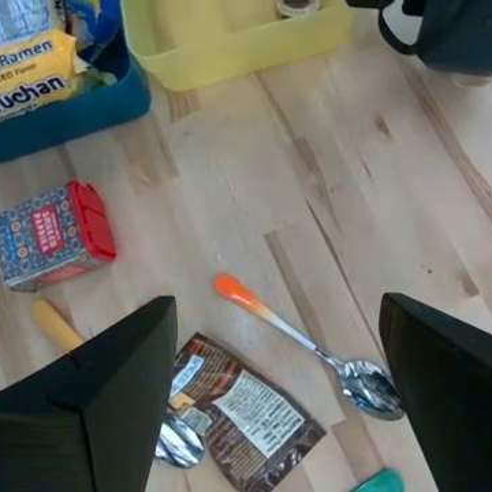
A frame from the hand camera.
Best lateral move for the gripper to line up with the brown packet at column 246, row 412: left.
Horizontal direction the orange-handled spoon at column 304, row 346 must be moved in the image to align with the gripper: left.
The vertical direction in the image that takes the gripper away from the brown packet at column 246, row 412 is up.
